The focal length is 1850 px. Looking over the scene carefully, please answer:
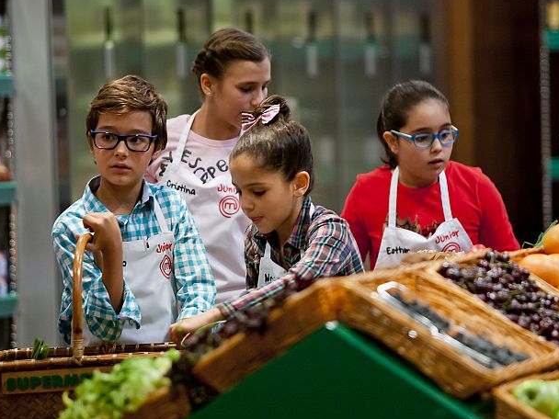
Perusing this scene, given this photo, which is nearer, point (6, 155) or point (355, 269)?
point (355, 269)

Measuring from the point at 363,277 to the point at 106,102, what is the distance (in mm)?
1729

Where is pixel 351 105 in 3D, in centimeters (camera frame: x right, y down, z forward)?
(47, -68, 1206)

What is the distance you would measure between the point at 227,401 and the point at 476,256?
106cm

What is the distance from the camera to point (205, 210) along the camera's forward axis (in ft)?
20.3

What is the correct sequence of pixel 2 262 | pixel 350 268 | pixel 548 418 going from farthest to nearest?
pixel 2 262 → pixel 350 268 → pixel 548 418

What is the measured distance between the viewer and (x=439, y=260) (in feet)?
13.7

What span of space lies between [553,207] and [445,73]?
1162 mm

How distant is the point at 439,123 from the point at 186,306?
1.36 metres

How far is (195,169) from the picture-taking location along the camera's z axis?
246 inches

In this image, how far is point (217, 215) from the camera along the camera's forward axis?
242 inches

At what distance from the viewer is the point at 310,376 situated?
3.30 metres

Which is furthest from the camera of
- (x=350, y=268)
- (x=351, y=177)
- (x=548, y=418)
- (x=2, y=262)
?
(x=351, y=177)

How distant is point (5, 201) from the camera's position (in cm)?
899

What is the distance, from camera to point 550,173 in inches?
434

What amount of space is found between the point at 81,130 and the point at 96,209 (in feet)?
15.6

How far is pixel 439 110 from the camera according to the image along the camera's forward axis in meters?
6.02

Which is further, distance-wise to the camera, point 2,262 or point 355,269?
point 2,262

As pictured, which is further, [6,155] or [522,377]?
[6,155]

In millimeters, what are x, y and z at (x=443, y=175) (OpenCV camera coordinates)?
(543, -111, 6128)

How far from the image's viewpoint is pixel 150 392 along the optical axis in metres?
3.54

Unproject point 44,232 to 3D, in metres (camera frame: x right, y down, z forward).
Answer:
(-1.18, 0.12, 9.33)

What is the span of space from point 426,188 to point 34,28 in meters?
3.75
